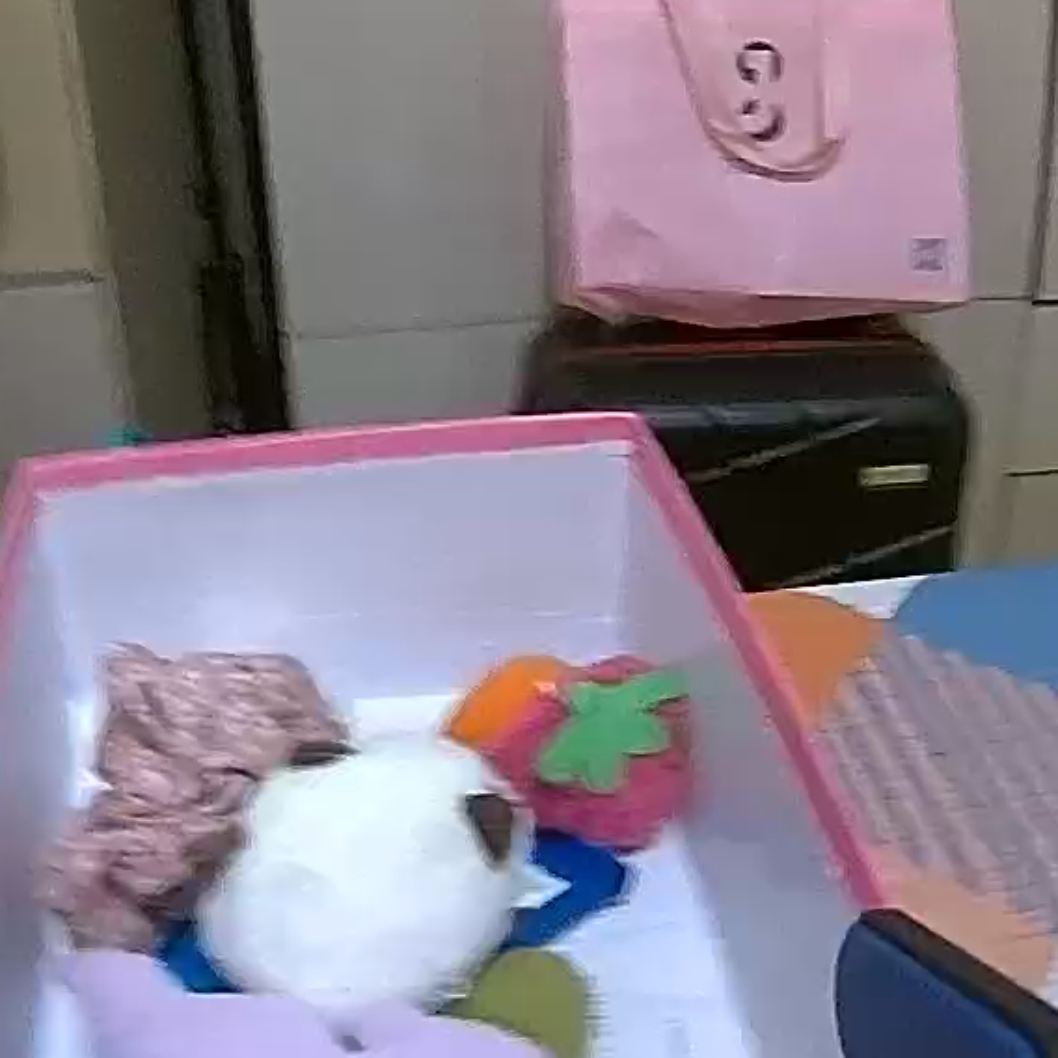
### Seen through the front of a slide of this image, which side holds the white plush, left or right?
Left

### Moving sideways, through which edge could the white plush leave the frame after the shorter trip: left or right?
Left

